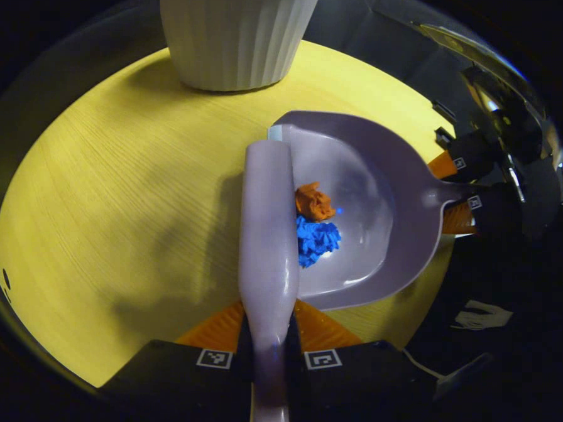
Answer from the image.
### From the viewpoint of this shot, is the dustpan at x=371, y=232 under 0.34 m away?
Yes

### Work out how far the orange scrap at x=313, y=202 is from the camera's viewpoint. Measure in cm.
16.0

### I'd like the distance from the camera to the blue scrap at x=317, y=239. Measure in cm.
16.0

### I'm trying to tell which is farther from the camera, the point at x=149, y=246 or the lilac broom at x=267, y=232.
point at x=149, y=246

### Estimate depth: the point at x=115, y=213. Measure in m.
0.156

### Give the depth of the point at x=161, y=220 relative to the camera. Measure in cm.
16.5

